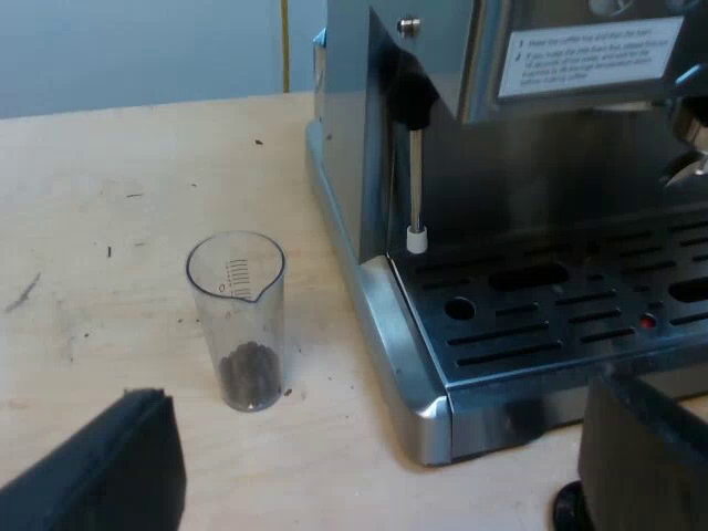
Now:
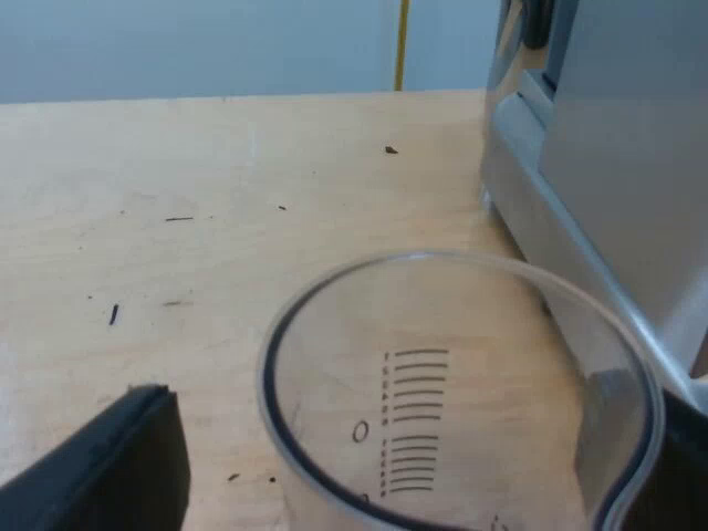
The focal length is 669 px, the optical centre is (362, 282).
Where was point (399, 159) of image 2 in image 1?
[263, 149]
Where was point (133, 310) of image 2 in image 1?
[119, 249]
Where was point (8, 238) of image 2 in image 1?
[39, 212]
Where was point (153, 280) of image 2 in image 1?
[126, 232]
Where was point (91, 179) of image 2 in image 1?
[77, 172]
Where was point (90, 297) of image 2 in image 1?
[95, 243]
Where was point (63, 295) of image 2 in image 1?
[80, 243]
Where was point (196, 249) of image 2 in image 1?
[147, 213]
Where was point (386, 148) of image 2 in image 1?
[256, 141]
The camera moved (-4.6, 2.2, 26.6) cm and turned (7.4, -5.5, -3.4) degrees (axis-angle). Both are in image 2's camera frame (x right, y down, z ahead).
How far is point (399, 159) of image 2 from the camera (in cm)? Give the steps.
In image 1: (263, 149)
Lens distortion: small
Corrected for the turn = (263, 149) rotated by (-7.4, 5.5, 3.4) degrees = (334, 234)
Shift in y = 234 - 159 = 75 px
Pixels from centre = 234 - 282 = -48 px
Depth = (focal length * move down - pixels from centre * move ahead) / shift = (669 * 2.2 - (-48) * 26.6) / 75 = (1471.8 - (-1276.8)) / 75 = 2748.6 / 75 = 36.6 cm
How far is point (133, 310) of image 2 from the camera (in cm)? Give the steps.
In image 1: (119, 249)
Lens distortion: small
Corrected for the turn = (119, 249) rotated by (-7.4, 5.5, 3.4) degrees = (189, 323)
Shift in x = 189 - 133 = 56 px
Pixels from centre = 189 - 362 = -173 px
Depth = (focal length * move right - pixels from centre * move ahead) / shift = (669 * (-4.6) - (-173) * 26.6) / 56 = (-3077.4 - (-4601.8)) / 56 = 1524.4 / 56 = 27.2 cm
